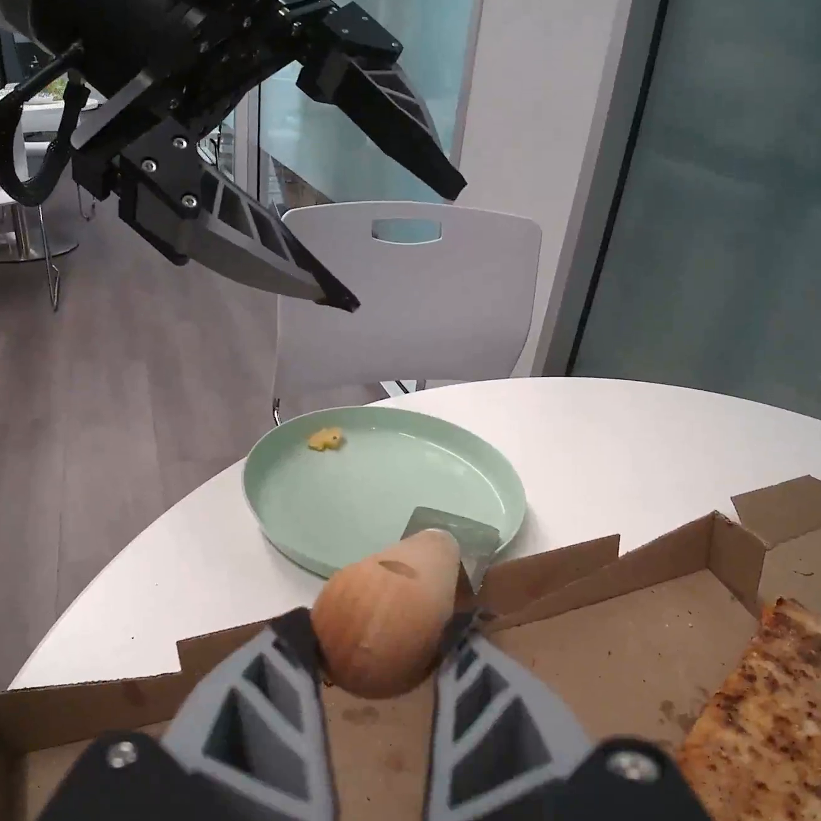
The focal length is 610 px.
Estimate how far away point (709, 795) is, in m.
0.241
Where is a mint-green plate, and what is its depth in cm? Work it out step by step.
Position in the image: (362, 492)
Endpoints: (246, 498), (520, 481)
Size in pixels = sqrt((520 - 246)^2 + (498 - 481)^2) = 275 px
Actual size: about 18.4 cm
Distance = focal length * actual size / size in pixels = 610 * 18.4 / 275 = 40.8 cm
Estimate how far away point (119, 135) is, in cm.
20.3
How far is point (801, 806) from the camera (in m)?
0.234
